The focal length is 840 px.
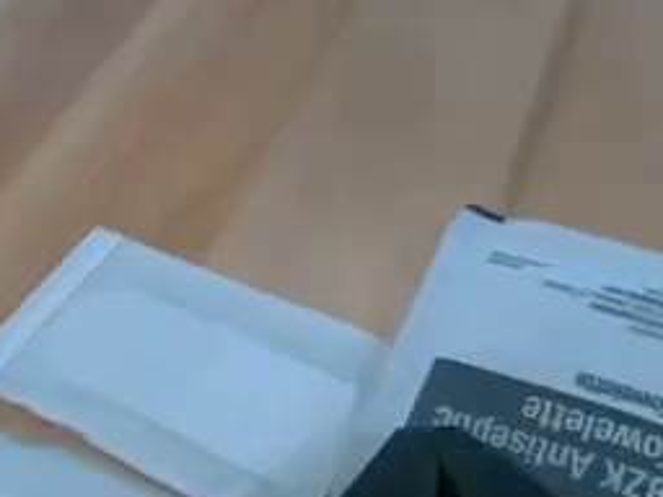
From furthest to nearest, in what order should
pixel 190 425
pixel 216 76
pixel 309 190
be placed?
1. pixel 216 76
2. pixel 309 190
3. pixel 190 425

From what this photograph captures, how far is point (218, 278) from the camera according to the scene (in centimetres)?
13.4

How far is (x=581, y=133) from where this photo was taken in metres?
0.15

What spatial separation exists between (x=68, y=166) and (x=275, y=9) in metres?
0.06

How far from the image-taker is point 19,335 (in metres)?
0.13

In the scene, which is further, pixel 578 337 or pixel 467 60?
pixel 467 60

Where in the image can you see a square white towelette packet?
[599, 410]

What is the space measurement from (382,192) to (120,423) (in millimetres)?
57

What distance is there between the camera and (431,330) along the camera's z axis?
0.12 meters

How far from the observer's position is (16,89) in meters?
0.17

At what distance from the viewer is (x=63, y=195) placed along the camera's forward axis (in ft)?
0.49

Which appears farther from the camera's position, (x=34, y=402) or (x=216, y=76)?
(x=216, y=76)

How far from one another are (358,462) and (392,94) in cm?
7.5

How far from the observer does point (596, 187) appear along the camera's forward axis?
138mm

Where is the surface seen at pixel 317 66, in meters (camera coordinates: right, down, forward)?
(-0.003, -0.035, 0.166)

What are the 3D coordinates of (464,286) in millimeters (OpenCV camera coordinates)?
(20, 6, 126)

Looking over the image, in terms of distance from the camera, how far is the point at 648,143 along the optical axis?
0.467 feet

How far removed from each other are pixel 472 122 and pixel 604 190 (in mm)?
27
